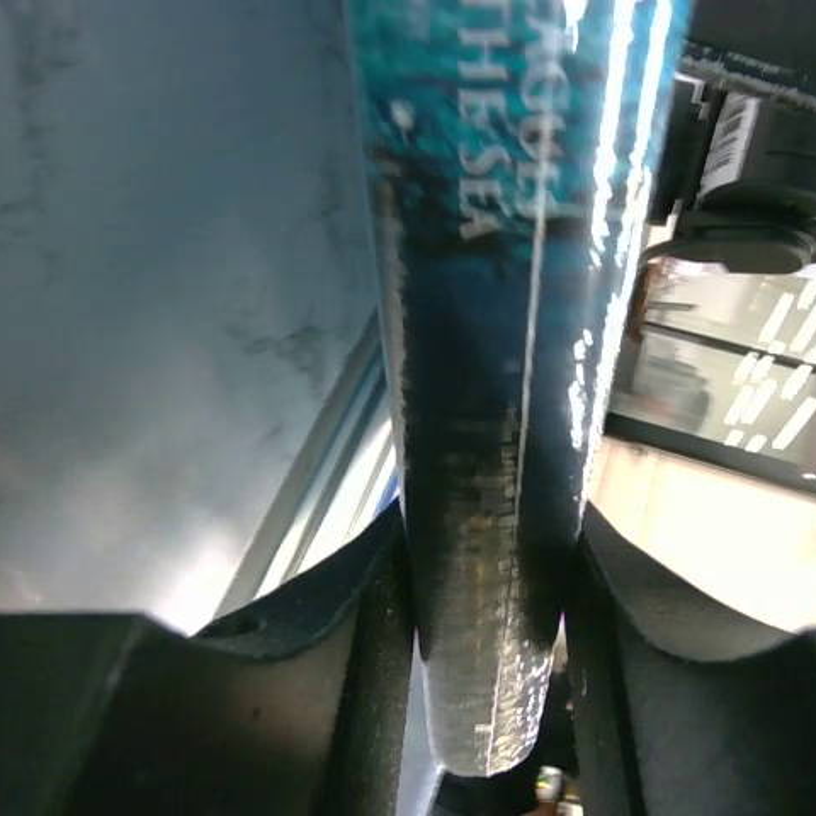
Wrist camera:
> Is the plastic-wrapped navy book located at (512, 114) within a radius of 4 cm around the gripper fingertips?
Nope.
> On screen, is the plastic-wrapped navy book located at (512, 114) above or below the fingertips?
Above.
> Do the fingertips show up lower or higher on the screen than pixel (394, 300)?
Lower.
